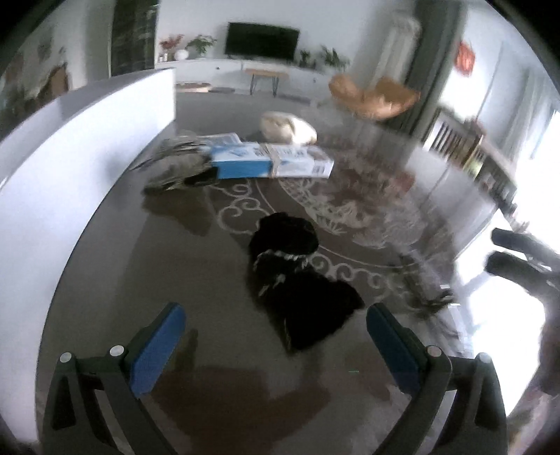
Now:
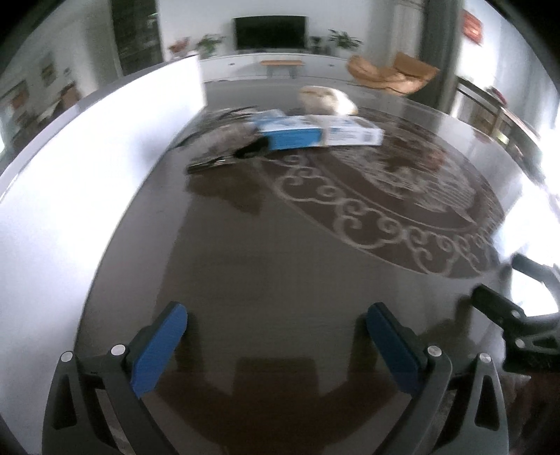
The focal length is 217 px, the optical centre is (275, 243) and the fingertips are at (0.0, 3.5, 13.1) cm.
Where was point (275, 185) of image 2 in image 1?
[218, 215]
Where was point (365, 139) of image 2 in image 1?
[315, 172]
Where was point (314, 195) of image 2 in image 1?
[250, 228]
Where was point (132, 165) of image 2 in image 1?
[94, 182]
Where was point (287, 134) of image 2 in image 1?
[237, 165]
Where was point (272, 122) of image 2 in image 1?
[226, 150]
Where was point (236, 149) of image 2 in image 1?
[186, 178]
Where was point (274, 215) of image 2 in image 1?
[213, 245]
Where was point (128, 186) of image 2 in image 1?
[90, 201]
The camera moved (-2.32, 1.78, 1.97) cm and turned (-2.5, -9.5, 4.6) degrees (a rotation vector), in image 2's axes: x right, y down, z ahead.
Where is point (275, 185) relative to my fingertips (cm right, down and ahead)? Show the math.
Match in image 1: (218, 215)
Lens distortion: small
With the camera's turn undone = (218, 215) rotated by (2.5, 9.5, -4.6) degrees = (253, 209)
Disparity in y = 209 − 185 = 24 px
Pixels from centre = 209 − 243 = -34 px
Depth = (focal length × move down − pixels from centre × move ahead) / disparity = (217 × 1.78 − (-34) × 1.97) / 24 = (386.26 − (-66.98)) / 24 = 453.24 / 24 = 18.9 cm
Right of the camera ≈ 0.1 cm
Down from the camera ≈ -5.2 cm
Offset = (right, down, depth) − fingertips = (0.1, -5.2, 18.9) − (0.0, 3.5, 13.1) = (0.1, -8.7, 5.8) cm
Would closing now pinch that exact spot? no
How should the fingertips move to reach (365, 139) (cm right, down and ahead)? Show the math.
Match in image 1: (315, 172)
Lens distortion: too large to triangulate
Depth ≈ 21.5 cm
Right of the camera ≈ 10.6 cm
Down from the camera ≈ -12.1 cm
Offset = (right, down, depth) − fingertips = (10.6, -12.1, 21.5) − (0.0, 3.5, 13.1) = (10.6, -15.6, 8.4) cm
Would closing now pinch that exact spot? no
